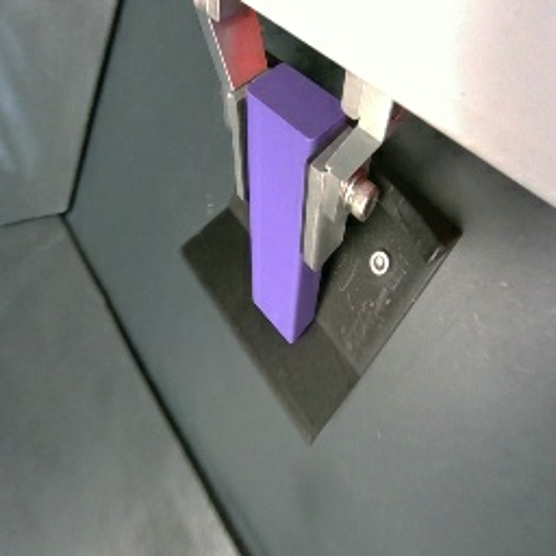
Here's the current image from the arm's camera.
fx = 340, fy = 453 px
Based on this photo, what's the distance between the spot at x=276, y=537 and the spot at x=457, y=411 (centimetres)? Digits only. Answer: 14.7
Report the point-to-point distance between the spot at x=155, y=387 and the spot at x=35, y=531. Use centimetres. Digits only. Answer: 11.6
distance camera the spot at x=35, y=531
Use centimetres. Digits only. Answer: 26.2
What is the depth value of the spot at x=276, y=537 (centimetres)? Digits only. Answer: 24.4
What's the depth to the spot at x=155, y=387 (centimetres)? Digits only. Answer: 30.6
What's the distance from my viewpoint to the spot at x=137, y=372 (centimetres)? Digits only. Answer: 30.2
